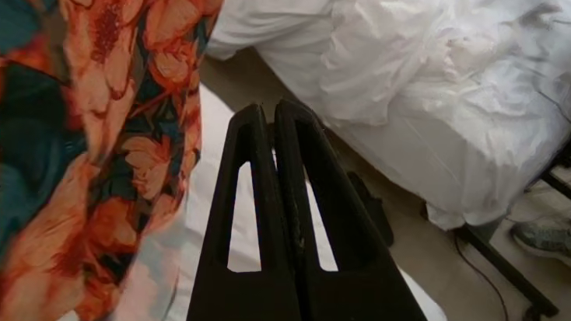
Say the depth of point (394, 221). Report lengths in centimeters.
172
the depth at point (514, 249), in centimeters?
184
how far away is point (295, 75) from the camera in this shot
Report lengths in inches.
57
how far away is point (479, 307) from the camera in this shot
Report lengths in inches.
65
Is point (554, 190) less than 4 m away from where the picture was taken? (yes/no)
Yes
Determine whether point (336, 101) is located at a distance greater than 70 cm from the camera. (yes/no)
Yes
